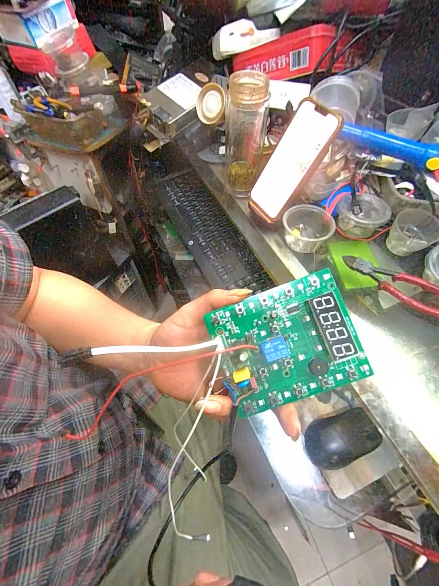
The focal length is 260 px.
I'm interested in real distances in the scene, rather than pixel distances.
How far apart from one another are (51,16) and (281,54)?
0.528m

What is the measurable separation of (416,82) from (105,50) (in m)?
0.823

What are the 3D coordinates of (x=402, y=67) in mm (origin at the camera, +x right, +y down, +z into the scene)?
(322, -397, 466)

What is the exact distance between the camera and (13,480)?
0.722 ft

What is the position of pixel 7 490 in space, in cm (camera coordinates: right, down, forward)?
(-17.3, 16.1, 21.5)

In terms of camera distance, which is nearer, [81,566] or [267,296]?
[267,296]

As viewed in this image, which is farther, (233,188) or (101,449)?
(233,188)

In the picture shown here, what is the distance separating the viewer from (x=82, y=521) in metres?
0.276

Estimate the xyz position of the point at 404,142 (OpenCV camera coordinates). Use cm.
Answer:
(29.7, -24.1, 42.3)

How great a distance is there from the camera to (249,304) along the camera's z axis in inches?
8.89

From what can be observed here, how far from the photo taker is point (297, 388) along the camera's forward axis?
215 millimetres

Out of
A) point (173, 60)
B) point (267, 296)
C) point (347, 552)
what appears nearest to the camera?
point (267, 296)

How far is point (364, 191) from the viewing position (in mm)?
452

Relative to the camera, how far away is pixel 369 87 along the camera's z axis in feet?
1.684

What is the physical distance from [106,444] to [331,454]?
1.010 feet

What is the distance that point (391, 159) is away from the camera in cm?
45.1

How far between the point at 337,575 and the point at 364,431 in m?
0.899

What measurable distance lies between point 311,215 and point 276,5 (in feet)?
1.363

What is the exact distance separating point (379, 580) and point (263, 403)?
114.8cm

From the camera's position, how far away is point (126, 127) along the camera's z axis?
631 millimetres

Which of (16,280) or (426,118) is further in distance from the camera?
(426,118)

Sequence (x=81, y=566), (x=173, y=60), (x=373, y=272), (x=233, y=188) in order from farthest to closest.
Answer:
(x=173, y=60)
(x=233, y=188)
(x=373, y=272)
(x=81, y=566)

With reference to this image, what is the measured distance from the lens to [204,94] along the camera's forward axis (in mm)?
514
